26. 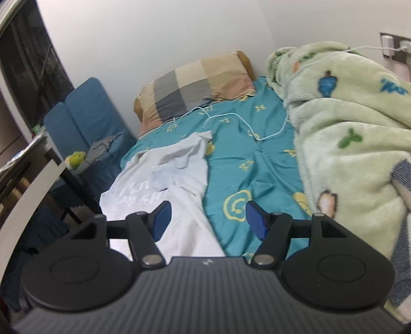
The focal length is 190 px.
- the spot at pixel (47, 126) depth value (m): 1.211
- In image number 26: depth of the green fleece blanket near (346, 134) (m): 0.240
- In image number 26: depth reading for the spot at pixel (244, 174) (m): 0.470
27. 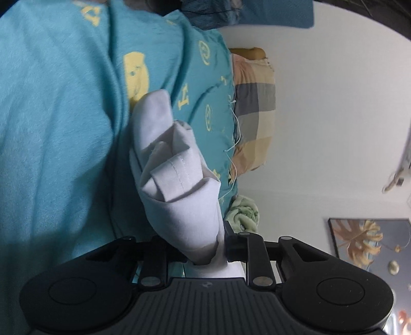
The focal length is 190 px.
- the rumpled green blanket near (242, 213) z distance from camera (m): 1.020
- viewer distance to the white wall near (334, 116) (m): 1.117
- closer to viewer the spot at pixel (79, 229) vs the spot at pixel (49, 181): spot at pixel (49, 181)
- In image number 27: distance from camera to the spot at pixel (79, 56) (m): 0.102
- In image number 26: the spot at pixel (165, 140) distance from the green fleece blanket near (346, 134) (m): 0.745
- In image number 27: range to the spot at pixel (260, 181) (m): 1.553
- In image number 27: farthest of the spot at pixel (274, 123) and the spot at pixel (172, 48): spot at pixel (274, 123)
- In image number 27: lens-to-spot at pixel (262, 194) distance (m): 1.589
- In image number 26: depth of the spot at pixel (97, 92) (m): 1.236
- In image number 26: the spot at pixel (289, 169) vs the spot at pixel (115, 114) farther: spot at pixel (115, 114)
